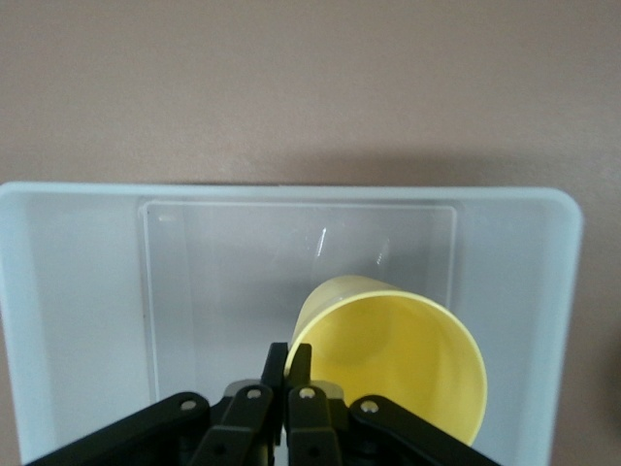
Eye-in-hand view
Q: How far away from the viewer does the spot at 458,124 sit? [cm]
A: 23.7 cm.
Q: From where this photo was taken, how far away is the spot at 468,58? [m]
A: 0.230 m.
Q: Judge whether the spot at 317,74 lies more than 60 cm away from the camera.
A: No.
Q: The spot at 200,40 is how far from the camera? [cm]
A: 23.7 cm.
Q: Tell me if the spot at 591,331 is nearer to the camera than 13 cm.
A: No.
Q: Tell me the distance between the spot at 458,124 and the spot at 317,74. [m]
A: 0.095 m.
